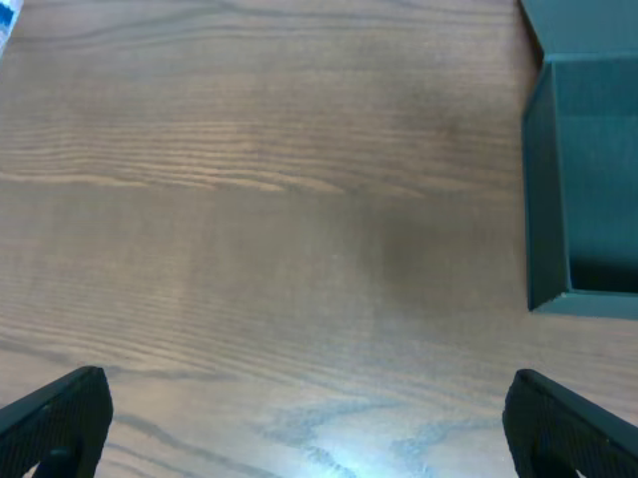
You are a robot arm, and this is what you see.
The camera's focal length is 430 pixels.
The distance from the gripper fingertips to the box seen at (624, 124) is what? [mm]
416
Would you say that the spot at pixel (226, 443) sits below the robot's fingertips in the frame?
yes
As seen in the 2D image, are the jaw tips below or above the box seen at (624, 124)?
below
